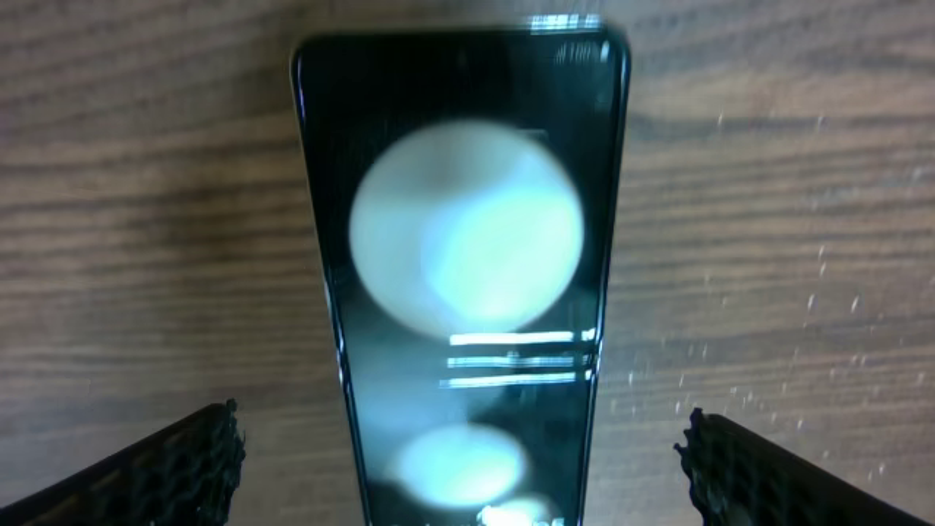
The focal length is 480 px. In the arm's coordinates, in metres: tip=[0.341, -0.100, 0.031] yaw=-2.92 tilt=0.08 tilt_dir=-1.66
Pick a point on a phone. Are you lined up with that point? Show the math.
Phone: at (469, 250)
Going straight down, the gripper lands at: (462, 339)
Offset right in the image ≈ 0.002 m
Offset up in the image ≈ 0.025 m
Image right, in the arm's axes = (cos(yaw), sin(yaw)) = (cos(-2.92), sin(-2.92)) = (-0.976, -0.220)
Image up, in the arm's axes = (-sin(yaw), cos(yaw)) = (0.220, -0.976)
Move = offset right * image right + offset up * image up = 0.002 * (-0.976, -0.220) + 0.025 * (0.220, -0.976) = (0.004, -0.025) m
New position = tip + move = (0.341, -0.100) + (0.004, -0.025) = (0.345, -0.125) m
Length of the move = sqrt(0.004^2 + (-0.025)^2) = 0.025 m
Lined up (within 0.02 m)? 0.025 >= 0.02, so no
